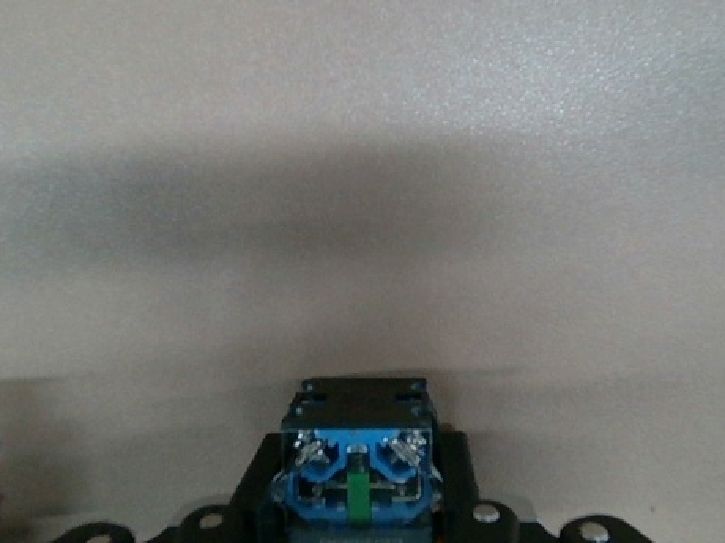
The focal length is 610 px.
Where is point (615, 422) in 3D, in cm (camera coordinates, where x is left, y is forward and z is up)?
(-6.6, 15.6, -4.0)

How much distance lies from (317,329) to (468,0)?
0.09m

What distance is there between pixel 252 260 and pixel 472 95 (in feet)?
0.22

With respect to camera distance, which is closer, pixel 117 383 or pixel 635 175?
pixel 635 175

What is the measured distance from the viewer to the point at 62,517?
6.93 inches

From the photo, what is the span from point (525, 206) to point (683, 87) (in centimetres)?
4.7

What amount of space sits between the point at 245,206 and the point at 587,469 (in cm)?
11.2

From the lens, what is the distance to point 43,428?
17.1 cm

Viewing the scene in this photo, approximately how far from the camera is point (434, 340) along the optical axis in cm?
15.6

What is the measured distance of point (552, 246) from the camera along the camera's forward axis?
0.15 meters

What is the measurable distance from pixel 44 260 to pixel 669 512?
17.7cm

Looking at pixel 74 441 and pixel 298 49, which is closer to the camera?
pixel 298 49

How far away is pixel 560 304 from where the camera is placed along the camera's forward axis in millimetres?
151

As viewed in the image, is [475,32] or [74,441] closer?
[475,32]

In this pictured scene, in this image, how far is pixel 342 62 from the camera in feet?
0.47

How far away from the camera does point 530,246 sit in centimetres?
14.9

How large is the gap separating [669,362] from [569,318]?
0.03 meters

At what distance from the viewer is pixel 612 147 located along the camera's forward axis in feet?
0.47

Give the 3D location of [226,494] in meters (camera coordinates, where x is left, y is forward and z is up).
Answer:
(0.037, 0.170, -0.060)

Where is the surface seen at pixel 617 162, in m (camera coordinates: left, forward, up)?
(-0.062, 0.143, 0.026)

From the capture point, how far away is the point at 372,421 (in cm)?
13.7
